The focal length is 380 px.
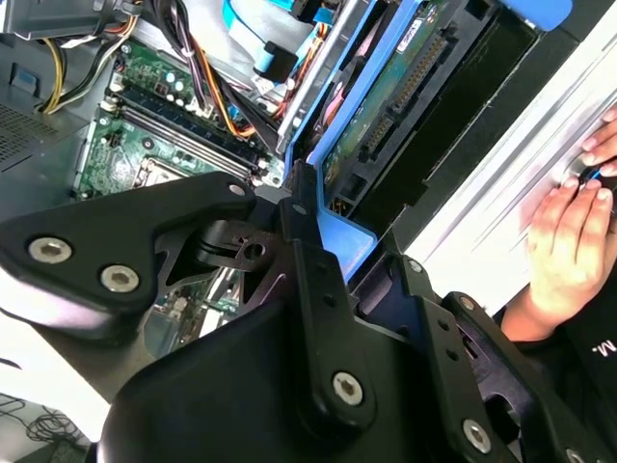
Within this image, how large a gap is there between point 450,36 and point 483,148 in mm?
113

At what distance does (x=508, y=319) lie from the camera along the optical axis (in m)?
0.570

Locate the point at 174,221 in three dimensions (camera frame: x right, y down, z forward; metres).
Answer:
(-0.030, -0.002, 0.085)

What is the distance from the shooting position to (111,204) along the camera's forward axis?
80mm

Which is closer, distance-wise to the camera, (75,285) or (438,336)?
(75,285)

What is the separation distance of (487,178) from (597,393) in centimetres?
38.3

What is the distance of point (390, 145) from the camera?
12.7 cm

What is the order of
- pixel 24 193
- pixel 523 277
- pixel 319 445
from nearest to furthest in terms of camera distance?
1. pixel 319 445
2. pixel 24 193
3. pixel 523 277

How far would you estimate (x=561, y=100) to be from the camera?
0.368 m

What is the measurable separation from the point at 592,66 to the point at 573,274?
20.4 centimetres

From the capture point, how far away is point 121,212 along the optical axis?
3.12 inches

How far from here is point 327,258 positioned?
9.4 centimetres

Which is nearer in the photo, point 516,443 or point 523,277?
point 516,443

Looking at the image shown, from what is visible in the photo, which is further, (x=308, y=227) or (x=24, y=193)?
(x=24, y=193)

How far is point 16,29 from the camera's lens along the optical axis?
0.200 metres

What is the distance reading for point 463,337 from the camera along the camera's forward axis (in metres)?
0.112

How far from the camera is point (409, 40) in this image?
0.397ft

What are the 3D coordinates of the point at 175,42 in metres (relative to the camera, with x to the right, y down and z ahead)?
(-0.096, -0.136, 0.276)

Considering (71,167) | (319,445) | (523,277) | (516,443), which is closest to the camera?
(319,445)

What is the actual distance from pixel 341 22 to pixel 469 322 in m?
0.167

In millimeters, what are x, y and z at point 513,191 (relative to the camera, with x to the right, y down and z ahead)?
(226, -41, 415)

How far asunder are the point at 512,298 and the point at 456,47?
473 mm

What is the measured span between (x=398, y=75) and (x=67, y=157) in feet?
1.153
